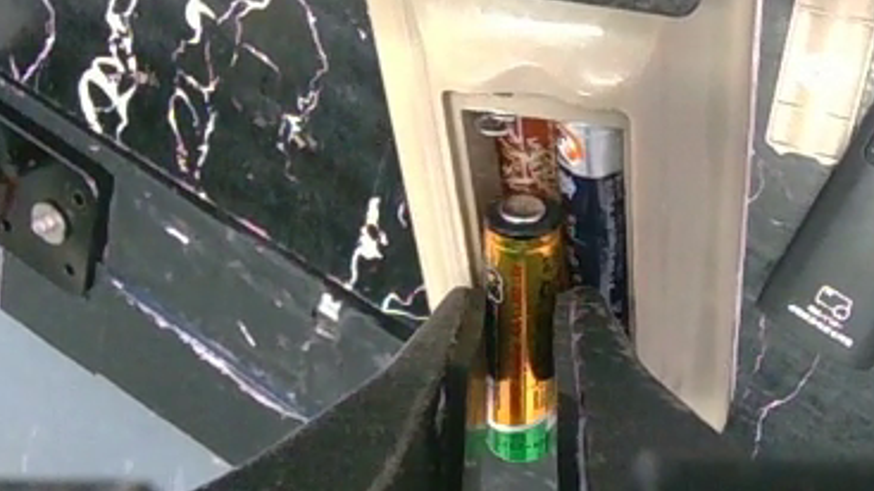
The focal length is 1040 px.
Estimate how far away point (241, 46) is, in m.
0.38
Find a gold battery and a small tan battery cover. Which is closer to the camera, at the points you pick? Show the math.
Gold battery: pixel (522, 272), depth ≈ 13.7 cm
Small tan battery cover: pixel (820, 53), depth ≈ 29.2 cm
Compare the depths: 13.7 < 29.2
Answer: gold battery
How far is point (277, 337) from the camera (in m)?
0.43
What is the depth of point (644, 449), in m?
0.09
